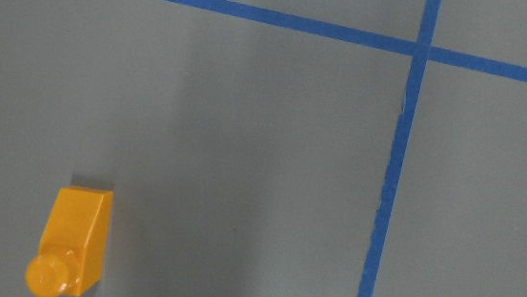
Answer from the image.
**Question:** How wide do my fingers need to spread to hold the orange block in centimetres? Roughly is fine. Say it as you would aloud.
**Answer:** four centimetres

**Question:** What would the orange block measure tip to tip in centimetres? Roughly is fine. Say it as you would aloud.
**Answer:** seven centimetres

